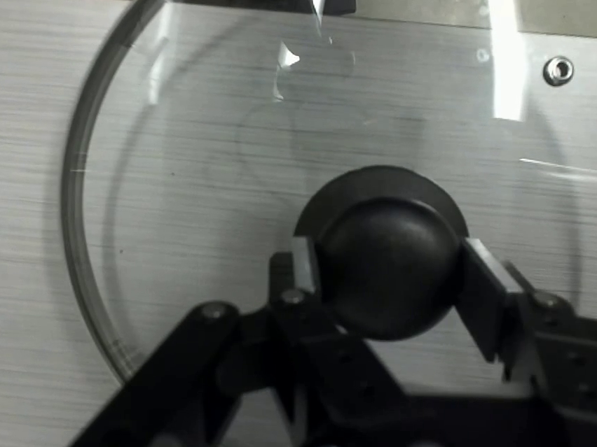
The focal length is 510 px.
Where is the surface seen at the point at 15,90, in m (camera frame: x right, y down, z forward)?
(-0.130, -0.061, 0.233)

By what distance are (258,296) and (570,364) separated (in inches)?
6.27

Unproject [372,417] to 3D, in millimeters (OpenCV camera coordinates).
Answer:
(12, 31, 83)

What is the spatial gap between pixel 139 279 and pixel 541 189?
189mm

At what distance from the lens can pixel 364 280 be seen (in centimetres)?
15.4

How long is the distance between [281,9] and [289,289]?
0.484ft

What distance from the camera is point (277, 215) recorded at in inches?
9.31

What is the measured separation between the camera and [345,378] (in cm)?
9.3

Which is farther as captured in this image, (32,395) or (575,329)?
(32,395)

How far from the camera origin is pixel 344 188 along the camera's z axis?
16.8 centimetres

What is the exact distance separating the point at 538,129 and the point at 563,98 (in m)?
0.017

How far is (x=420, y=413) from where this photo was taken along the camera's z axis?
0.083 meters

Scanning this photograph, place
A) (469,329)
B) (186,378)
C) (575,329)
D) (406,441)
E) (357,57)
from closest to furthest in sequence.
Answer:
(406,441)
(186,378)
(575,329)
(469,329)
(357,57)

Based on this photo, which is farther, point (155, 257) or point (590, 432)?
point (155, 257)

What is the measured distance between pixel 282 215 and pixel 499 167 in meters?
0.100

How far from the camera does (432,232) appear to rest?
0.507ft

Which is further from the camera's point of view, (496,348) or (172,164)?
(172,164)

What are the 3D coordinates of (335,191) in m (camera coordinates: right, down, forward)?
(0.012, -0.011, 0.169)

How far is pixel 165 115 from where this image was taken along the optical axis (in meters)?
0.232

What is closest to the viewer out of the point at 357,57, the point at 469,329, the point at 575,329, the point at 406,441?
the point at 406,441

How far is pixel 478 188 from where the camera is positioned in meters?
0.234

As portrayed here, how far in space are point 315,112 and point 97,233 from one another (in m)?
0.115

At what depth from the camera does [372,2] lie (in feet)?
0.738
